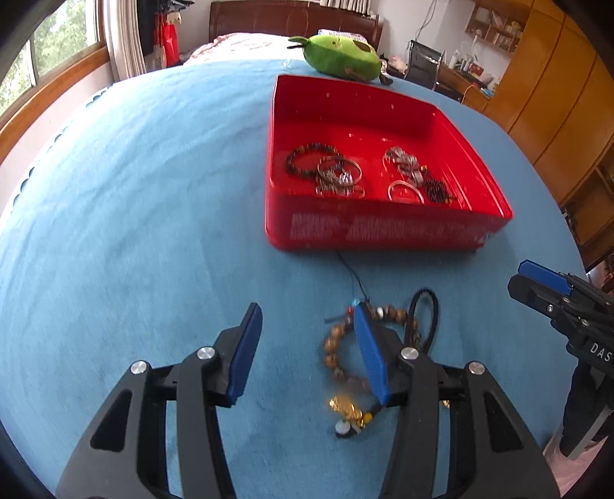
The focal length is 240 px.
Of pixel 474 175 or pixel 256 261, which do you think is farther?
pixel 474 175

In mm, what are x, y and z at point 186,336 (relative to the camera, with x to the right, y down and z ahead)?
(-88, 60, 147)

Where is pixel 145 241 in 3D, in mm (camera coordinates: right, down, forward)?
(-147, -10, 176)

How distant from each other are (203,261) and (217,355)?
11.8 centimetres

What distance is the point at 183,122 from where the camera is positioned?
0.27m

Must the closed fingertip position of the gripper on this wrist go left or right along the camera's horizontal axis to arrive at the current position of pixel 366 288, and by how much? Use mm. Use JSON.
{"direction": "right", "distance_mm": 48}

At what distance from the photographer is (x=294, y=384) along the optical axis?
145 millimetres

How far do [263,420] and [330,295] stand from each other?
10.8 centimetres

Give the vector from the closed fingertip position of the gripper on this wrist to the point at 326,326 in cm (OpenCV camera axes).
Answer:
(1.3, 2.0, 3.8)

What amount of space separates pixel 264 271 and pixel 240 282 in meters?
0.02

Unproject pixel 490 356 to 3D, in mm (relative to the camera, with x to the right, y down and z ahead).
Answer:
(186, 107, 171)

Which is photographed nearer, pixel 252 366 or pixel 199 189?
pixel 252 366

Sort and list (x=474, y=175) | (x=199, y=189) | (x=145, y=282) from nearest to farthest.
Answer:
(x=145, y=282)
(x=199, y=189)
(x=474, y=175)

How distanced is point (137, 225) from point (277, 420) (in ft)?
0.68

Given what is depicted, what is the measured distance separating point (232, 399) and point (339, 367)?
0.345ft

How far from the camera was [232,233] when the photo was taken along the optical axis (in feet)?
0.64

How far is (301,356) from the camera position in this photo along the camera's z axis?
0.15 m

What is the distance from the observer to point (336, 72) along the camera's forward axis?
1.331 feet

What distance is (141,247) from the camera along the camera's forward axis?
0.17m

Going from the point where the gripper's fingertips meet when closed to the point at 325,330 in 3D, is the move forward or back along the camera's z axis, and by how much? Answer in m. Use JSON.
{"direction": "forward", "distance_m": 0.036}

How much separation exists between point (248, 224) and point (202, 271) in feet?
0.19

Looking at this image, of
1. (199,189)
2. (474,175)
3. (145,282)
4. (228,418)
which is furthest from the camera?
(474,175)

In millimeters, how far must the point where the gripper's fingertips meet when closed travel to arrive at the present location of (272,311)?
46

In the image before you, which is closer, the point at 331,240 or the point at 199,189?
the point at 331,240

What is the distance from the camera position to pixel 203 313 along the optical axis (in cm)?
15.8

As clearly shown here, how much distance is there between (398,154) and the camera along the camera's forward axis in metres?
0.27

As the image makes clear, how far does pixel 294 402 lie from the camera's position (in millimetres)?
139
